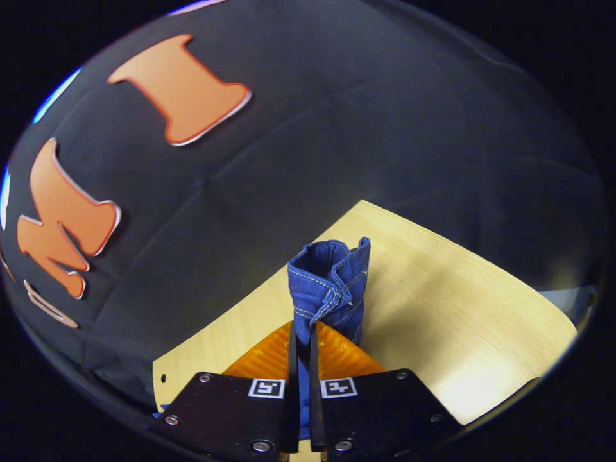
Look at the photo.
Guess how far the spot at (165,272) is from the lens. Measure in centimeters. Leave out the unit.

37.4

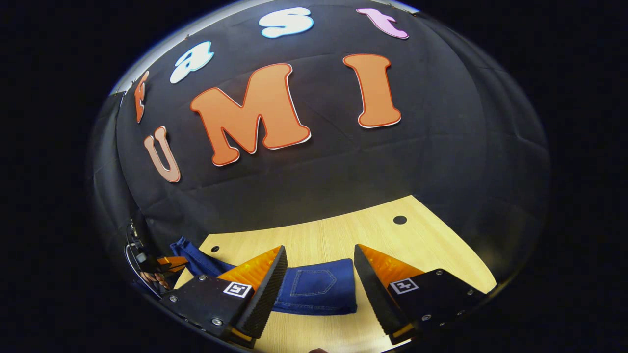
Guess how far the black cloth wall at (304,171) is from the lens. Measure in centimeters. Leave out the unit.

54.1

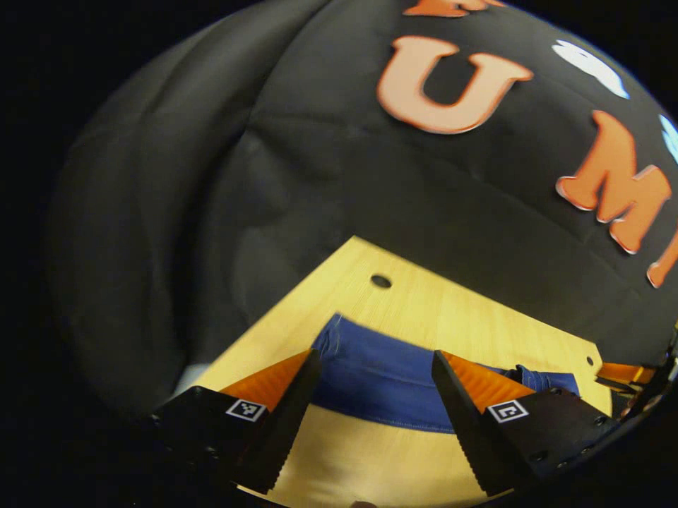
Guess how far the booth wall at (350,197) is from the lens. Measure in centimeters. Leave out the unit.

58.0

